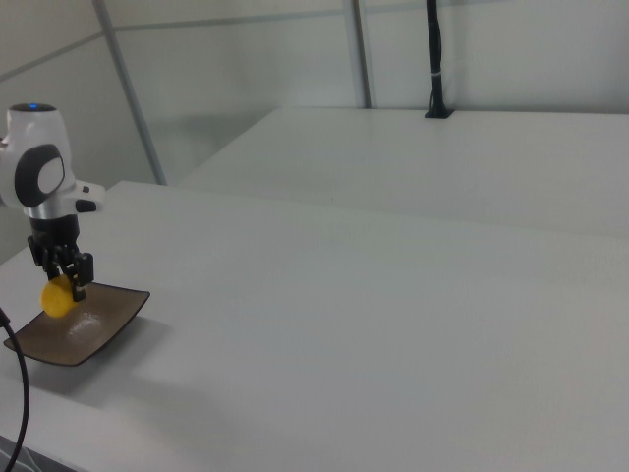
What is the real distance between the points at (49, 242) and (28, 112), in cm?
22.6
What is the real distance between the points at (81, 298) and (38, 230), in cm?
15.1
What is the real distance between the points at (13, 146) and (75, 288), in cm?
30.5
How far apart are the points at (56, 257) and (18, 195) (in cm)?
20.7
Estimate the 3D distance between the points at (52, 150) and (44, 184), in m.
0.06
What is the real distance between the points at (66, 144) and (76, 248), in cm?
18.9
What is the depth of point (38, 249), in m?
1.09
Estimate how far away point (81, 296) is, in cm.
107.9
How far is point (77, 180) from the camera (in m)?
1.03
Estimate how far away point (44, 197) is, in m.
0.90
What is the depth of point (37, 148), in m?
0.88
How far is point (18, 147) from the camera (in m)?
0.86
